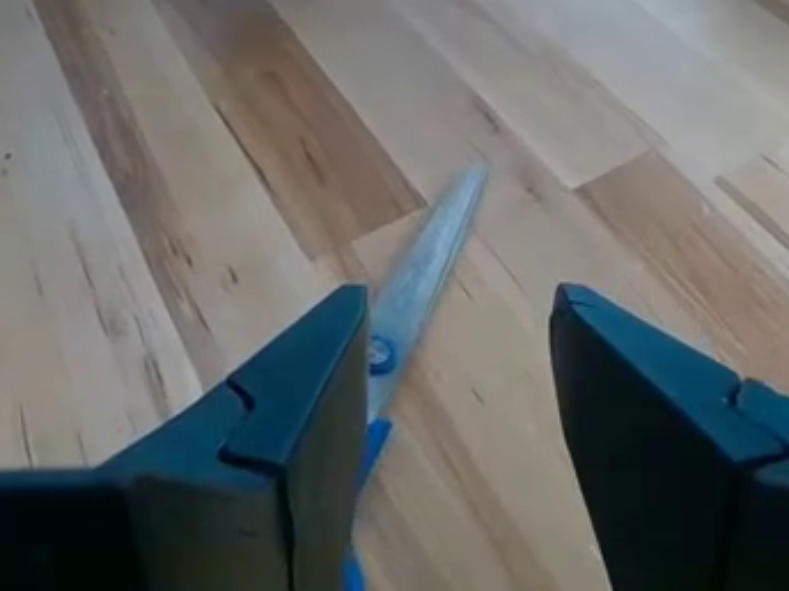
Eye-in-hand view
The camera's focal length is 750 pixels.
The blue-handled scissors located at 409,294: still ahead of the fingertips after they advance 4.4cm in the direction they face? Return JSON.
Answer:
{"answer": true}
